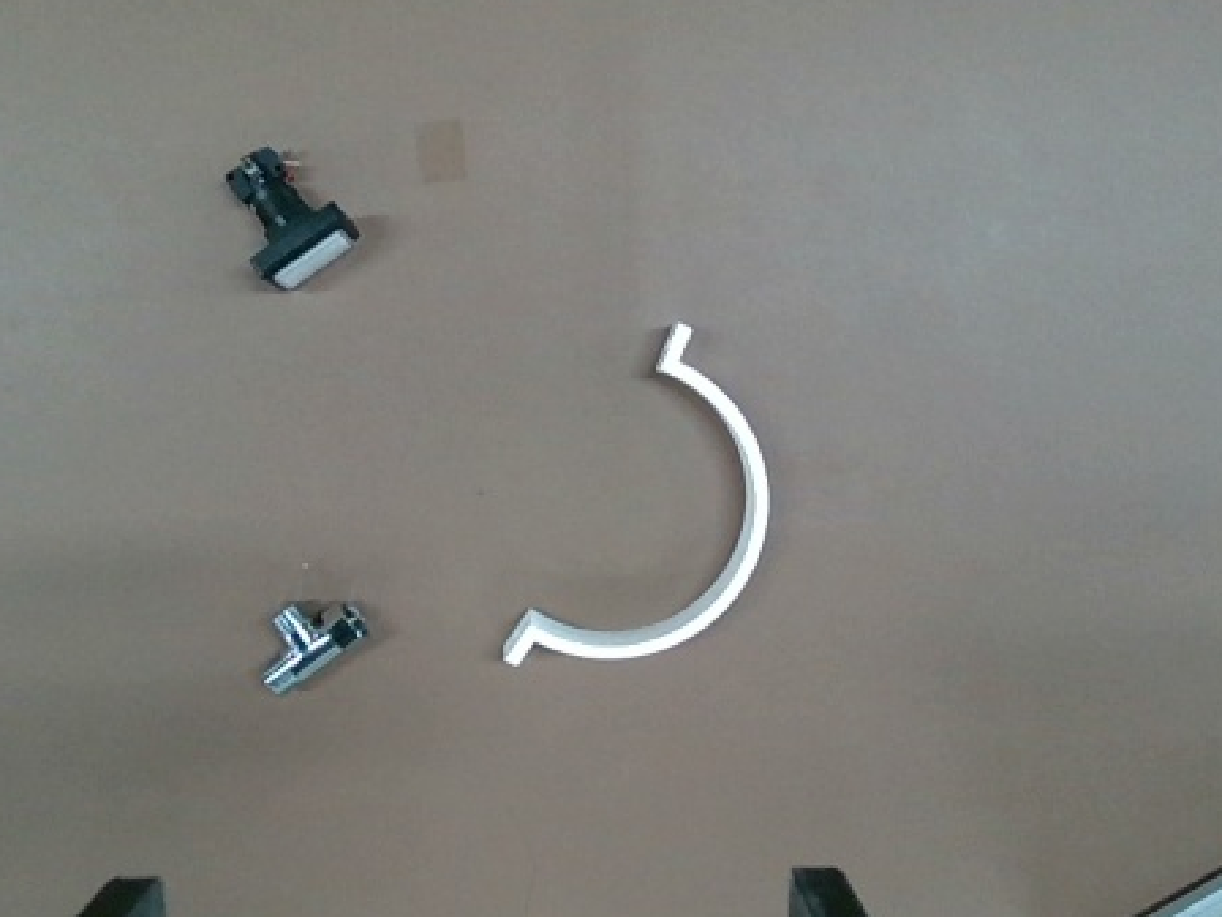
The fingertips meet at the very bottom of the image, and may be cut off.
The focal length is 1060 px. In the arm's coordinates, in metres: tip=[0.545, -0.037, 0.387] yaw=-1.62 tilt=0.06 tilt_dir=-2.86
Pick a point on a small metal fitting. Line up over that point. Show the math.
Small metal fitting: pixel (319, 635)
Where the gripper would land: (517, 513)
Offset right in the picture ≈ -0.103 m
Offset up in the picture ≈ -0.058 m
Picture right, in the arm's axes = (cos(yaw), sin(yaw)) = (cos(-1.62), sin(-1.62)) = (-0.049, -0.999)
Picture up, in the arm's axes = (-sin(yaw), cos(yaw)) = (0.999, -0.049)
Move = offset right × picture right + offset up × picture up = -0.103 × (-0.049, -0.999) + (-0.058) × (0.999, -0.049) = (-0.053, 0.106) m
Goal = tip + move = (0.545, -0.037) + (-0.053, 0.106) = (0.492, 0.069) m
Length of the move = √((-0.053)² + 0.106²) = 0.119 m
Lined up before moving (within 0.02 m)? 0.119 ≥ 0.02, so no
